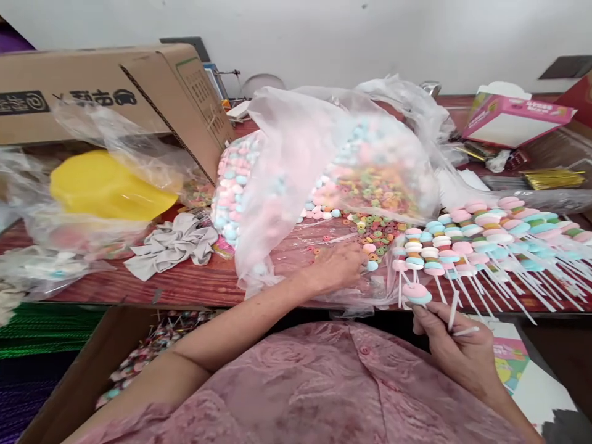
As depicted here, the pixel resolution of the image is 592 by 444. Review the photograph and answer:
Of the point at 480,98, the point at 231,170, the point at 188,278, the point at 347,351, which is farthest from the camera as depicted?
the point at 480,98

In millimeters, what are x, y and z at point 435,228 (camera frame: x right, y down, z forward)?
(263, 15, 346)

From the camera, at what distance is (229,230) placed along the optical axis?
1.304ft

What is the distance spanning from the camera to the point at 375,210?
38.1 cm

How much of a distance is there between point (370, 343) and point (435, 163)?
490 mm

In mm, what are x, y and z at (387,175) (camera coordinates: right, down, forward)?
(204, -137, 421)

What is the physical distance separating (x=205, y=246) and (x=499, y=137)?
2.668 feet

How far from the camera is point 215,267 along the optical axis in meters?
0.40

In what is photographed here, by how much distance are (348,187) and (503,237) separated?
11.20 inches

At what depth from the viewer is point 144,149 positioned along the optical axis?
374 mm

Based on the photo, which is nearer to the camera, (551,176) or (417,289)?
(417,289)

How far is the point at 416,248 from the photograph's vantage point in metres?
0.34

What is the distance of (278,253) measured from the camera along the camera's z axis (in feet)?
1.34

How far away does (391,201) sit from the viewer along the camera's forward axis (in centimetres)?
38.7

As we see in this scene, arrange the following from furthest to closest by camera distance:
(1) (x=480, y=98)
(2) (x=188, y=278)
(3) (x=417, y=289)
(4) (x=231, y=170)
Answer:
(1) (x=480, y=98)
(4) (x=231, y=170)
(2) (x=188, y=278)
(3) (x=417, y=289)

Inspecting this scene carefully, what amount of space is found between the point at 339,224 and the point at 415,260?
0.18 m

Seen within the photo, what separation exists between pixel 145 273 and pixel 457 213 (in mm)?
605

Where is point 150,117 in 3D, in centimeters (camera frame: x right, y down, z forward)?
(-25.5, -24.4, 36.3)

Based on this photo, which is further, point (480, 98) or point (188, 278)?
point (480, 98)

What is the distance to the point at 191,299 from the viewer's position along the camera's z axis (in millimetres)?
366

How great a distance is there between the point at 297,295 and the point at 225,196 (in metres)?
0.29

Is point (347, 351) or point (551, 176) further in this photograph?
point (551, 176)

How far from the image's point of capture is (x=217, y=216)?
0.42 metres
